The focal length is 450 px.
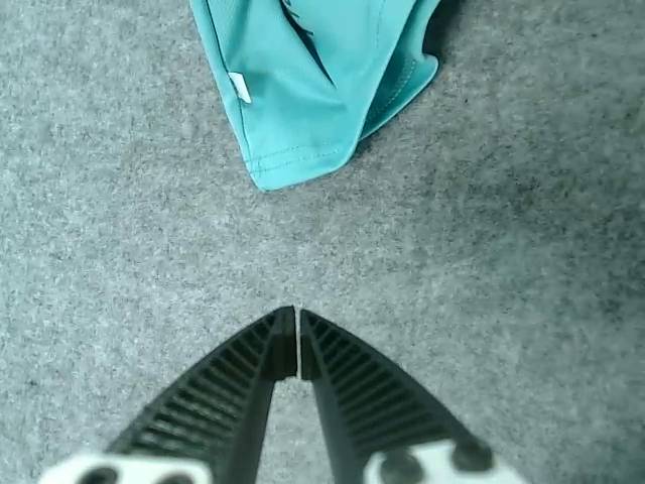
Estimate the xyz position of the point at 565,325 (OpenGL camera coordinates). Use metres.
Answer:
(0.112, -0.037, -0.208)

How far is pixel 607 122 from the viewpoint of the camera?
0.667ft

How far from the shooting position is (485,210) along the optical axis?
0.216 m

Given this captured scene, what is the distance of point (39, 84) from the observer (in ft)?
0.918

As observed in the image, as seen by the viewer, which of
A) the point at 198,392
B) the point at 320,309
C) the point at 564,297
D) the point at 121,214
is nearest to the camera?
the point at 198,392

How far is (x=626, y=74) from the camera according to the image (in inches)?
7.92

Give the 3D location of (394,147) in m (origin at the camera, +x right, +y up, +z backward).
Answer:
(0.037, 0.048, -0.227)

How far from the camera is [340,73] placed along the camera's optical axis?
8.14 inches

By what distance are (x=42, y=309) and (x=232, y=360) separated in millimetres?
229

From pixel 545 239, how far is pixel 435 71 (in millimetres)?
95

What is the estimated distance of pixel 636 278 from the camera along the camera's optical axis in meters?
0.201

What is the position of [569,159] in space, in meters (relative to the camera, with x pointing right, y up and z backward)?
(0.113, 0.038, -0.207)

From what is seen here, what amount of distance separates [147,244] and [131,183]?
37 millimetres

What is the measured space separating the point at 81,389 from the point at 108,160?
13.8 cm

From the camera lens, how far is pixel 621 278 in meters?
0.202

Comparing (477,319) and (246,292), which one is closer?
(477,319)

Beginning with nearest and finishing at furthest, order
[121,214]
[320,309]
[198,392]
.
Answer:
[198,392]
[320,309]
[121,214]

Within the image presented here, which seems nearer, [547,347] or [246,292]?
[547,347]

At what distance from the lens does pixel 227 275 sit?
250 millimetres

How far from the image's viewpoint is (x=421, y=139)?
22.4 centimetres

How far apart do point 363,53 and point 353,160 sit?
58mm

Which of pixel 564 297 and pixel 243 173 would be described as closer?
pixel 564 297

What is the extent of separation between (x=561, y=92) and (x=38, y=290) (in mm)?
309
